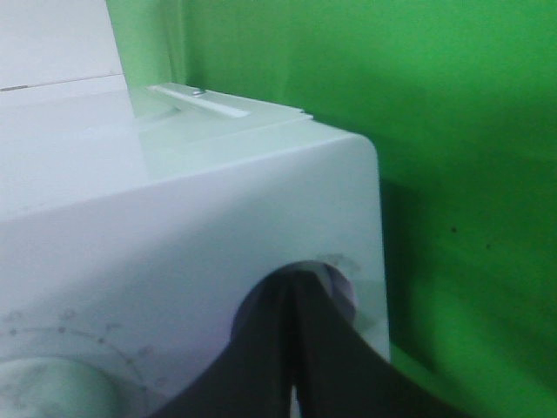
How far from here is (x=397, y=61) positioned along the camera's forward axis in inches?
4.66

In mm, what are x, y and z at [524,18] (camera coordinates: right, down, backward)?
(47, -33, -84)

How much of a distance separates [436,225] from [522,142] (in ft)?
0.12

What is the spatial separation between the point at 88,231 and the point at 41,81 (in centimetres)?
67.6

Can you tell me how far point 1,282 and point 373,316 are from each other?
87 millimetres

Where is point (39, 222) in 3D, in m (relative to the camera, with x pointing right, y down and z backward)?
(-0.045, 0.005, -0.082)

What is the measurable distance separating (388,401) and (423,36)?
8.5cm

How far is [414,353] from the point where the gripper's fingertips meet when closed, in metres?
0.05

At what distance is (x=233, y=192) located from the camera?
0.10 meters

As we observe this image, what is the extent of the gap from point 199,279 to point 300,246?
25 mm

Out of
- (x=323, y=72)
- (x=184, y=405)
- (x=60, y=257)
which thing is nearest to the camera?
(x=184, y=405)

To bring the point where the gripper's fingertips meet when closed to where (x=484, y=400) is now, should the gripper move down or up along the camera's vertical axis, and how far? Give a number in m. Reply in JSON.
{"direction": "down", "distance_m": 0.022}

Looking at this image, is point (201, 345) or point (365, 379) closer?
point (365, 379)

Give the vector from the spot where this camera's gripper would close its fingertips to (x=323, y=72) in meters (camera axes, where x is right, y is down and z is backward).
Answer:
(0.015, -0.074, -0.033)

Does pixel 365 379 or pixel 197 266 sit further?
pixel 197 266

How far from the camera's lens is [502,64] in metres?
0.09

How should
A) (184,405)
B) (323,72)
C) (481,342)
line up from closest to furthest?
(184,405)
(481,342)
(323,72)

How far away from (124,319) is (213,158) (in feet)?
0.13

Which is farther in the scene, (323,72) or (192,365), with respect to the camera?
(323,72)

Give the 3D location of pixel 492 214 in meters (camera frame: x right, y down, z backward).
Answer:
(0.048, 0.005, -0.100)

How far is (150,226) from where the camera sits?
9.0cm

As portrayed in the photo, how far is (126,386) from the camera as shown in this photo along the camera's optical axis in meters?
0.09

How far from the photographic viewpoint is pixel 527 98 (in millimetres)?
86

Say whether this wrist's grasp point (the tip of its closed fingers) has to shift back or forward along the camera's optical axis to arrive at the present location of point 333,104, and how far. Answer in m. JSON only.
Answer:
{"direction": "forward", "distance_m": 0.030}

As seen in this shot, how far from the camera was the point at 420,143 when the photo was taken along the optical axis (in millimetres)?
116

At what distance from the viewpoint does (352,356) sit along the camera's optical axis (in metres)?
0.08

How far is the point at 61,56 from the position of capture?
2.191ft
